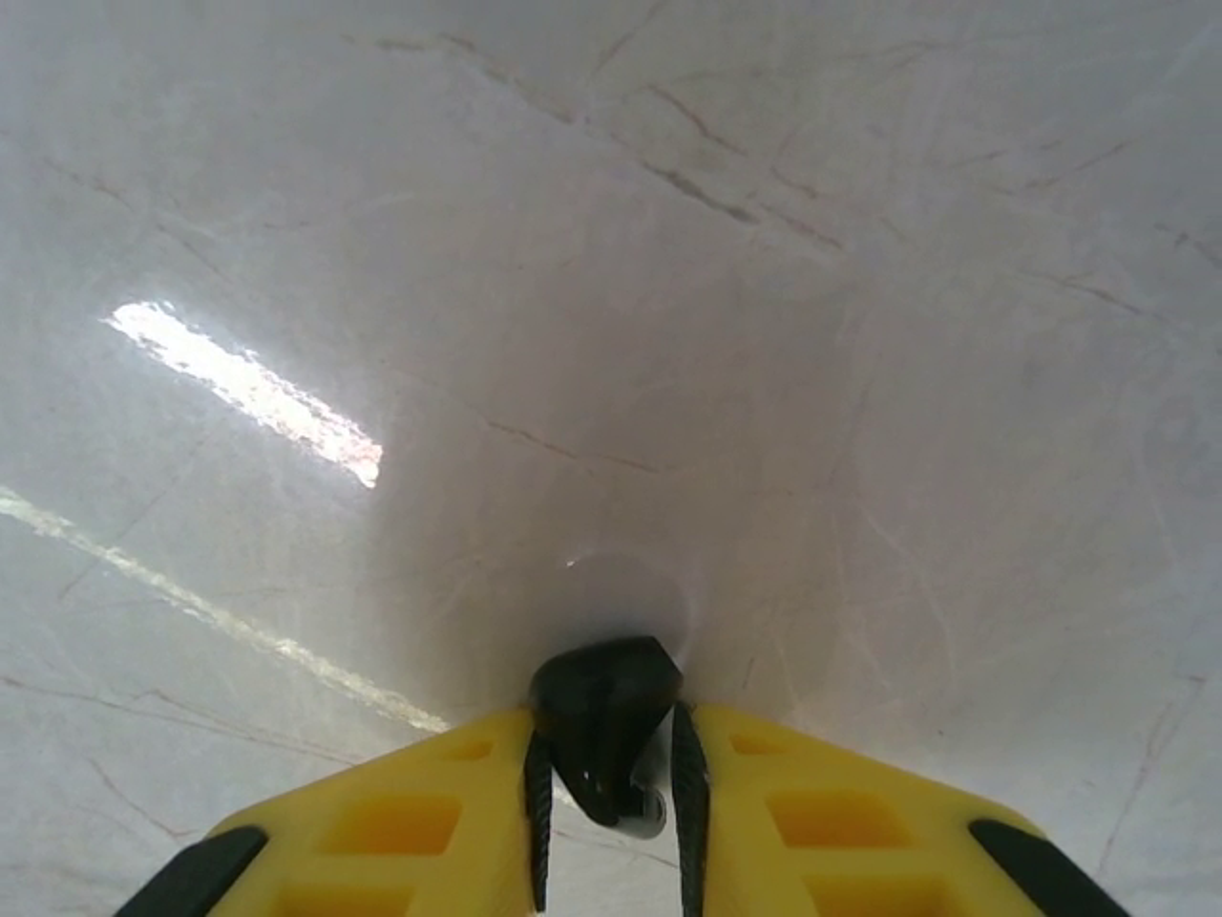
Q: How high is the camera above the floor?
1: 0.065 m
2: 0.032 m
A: 1
